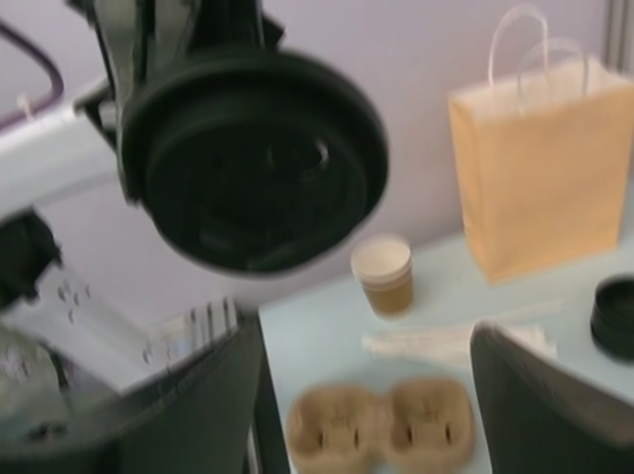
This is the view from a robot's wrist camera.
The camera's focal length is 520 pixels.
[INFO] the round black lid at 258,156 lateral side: left
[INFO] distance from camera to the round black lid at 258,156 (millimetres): 160
